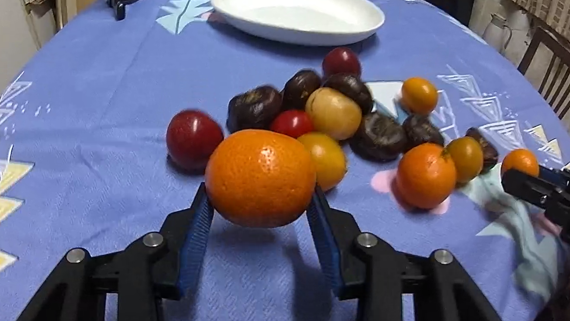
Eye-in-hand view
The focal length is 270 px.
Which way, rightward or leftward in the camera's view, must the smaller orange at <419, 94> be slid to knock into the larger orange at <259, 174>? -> Leftward.
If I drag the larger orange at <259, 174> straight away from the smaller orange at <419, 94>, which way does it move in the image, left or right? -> Left.
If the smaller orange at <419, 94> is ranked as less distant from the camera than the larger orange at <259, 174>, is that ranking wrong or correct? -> Wrong.
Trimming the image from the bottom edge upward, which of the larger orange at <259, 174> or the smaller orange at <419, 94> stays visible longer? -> The smaller orange.
